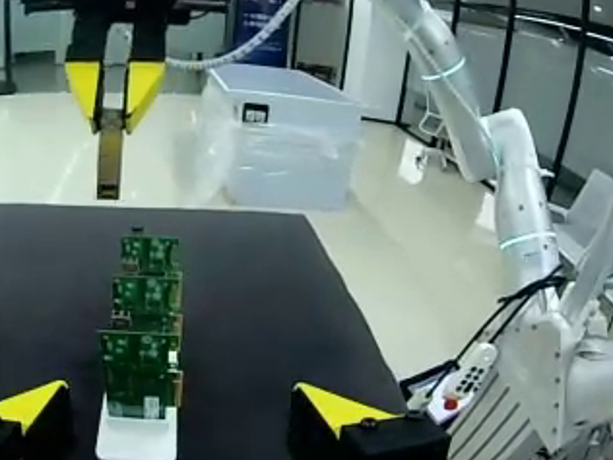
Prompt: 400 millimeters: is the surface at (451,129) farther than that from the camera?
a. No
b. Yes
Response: b. Yes

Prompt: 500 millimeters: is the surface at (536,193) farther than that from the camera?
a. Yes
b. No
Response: a. Yes

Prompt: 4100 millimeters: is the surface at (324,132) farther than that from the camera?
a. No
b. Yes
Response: a. No

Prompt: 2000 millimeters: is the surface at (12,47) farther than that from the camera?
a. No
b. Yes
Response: b. Yes

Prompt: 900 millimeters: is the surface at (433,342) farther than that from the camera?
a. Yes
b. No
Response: a. Yes

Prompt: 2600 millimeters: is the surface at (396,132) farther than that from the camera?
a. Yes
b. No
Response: a. Yes

